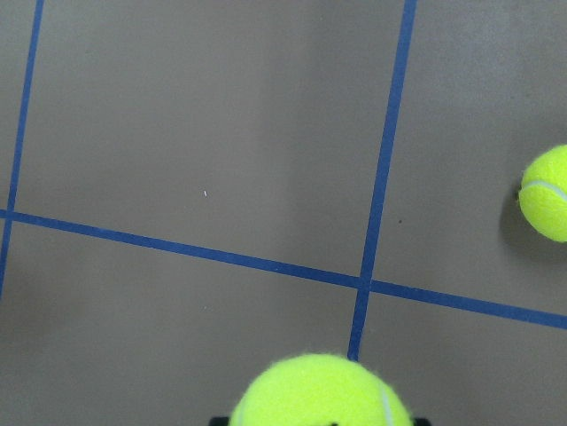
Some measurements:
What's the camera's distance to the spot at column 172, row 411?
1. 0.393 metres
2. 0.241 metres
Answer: 1
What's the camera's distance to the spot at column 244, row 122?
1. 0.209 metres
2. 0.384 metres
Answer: 2
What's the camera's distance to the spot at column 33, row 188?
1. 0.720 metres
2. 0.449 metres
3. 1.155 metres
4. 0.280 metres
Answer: 2
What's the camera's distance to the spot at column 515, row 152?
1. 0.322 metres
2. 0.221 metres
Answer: 1
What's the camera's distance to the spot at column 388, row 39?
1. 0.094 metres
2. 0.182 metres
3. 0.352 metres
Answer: 3
